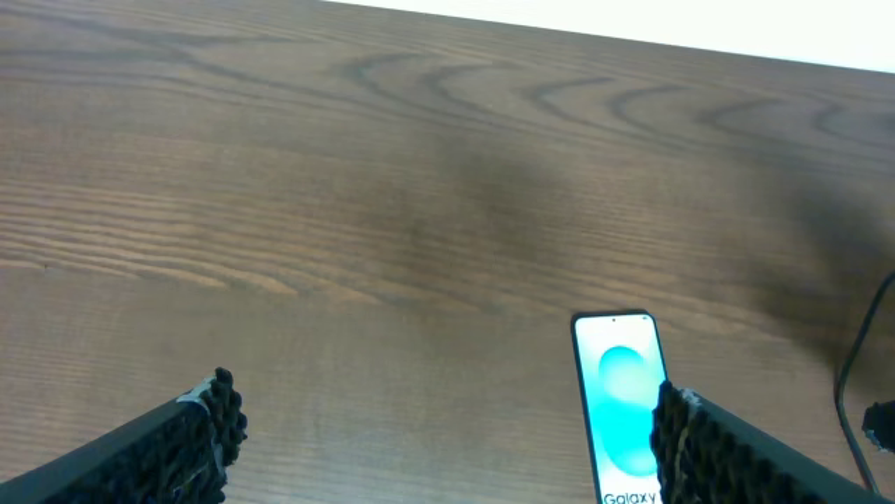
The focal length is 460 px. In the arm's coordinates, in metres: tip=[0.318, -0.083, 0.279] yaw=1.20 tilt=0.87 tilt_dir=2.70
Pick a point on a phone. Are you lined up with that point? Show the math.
Phone: at (620, 361)
Going straight down, the gripper lands at: (415, 438)
Offset right in the picture ≈ 0.171 m
Offset up in the picture ≈ 0.062 m
Picture right, in the arm's axes = (cos(yaw), sin(yaw)) = (cos(1.20), sin(1.20)) = (0.362, 0.932)
Picture up, in the arm's axes = (-sin(yaw), cos(yaw)) = (-0.932, 0.362)
Move = offset right · picture right + offset up · picture up = 0.171 · (0.362, 0.932) + 0.062 · (-0.932, 0.362) = (0.004, 0.182) m
New position = tip + move = (0.318, -0.083) + (0.004, 0.182) = (0.322, 0.099) m
Distance to move = √(0.004² + 0.182²) = 0.182 m
Lined up (within 0.02 m)? 0.182 ≥ 0.02, so no
